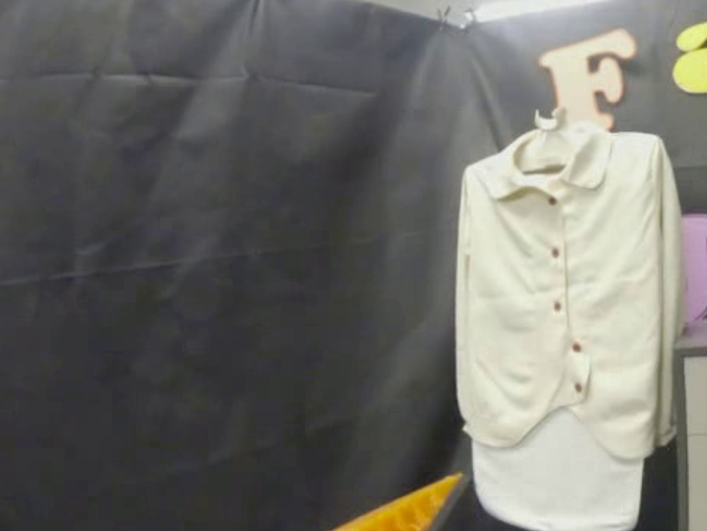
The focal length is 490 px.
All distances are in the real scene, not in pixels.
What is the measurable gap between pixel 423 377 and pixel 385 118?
662 millimetres

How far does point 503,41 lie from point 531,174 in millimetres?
660

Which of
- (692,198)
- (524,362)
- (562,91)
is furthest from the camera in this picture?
(562,91)

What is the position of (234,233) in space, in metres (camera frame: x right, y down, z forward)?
(-0.230, -0.066, 0.916)

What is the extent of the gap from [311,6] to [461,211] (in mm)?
666

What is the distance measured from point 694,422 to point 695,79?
0.884 meters

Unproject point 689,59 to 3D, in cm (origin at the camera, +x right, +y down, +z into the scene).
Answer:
(71.1, -58.3, 86.9)

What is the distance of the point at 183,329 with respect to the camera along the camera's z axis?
849 mm

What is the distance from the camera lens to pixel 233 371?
0.882m

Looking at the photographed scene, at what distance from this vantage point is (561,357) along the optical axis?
2.393ft

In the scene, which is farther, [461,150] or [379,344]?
[461,150]

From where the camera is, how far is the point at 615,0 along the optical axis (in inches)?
39.36

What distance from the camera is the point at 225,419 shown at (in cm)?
85.9

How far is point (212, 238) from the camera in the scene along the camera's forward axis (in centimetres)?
89.4

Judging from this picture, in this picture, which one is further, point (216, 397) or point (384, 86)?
point (384, 86)

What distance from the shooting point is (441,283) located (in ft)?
3.620

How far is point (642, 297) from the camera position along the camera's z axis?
25.35 inches

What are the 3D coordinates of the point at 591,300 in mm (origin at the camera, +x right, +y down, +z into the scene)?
(369, 63, 705)

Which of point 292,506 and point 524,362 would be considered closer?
point 524,362

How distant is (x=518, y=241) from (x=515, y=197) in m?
0.091

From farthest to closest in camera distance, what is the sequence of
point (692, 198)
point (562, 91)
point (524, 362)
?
point (562, 91), point (692, 198), point (524, 362)

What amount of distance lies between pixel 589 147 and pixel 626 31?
22.38 inches

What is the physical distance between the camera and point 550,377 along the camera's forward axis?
29.13 inches
